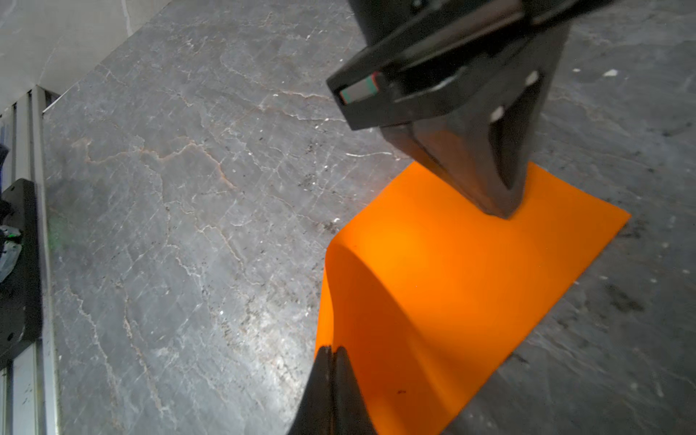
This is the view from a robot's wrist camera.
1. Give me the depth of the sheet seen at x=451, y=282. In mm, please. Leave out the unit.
129
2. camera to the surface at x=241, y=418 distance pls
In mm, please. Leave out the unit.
138
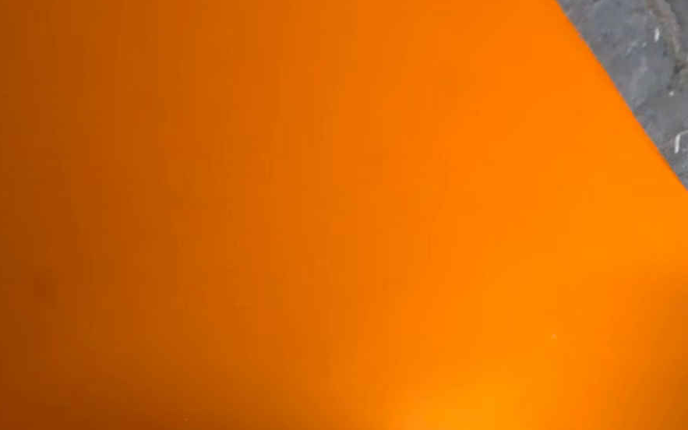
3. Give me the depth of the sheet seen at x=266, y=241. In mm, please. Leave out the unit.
68
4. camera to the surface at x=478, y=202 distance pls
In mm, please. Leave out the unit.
82
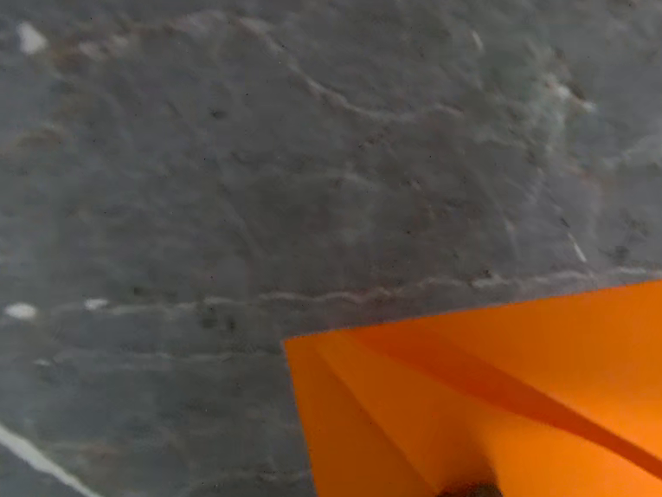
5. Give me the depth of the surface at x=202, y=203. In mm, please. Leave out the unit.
83
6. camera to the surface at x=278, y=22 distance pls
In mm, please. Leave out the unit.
73
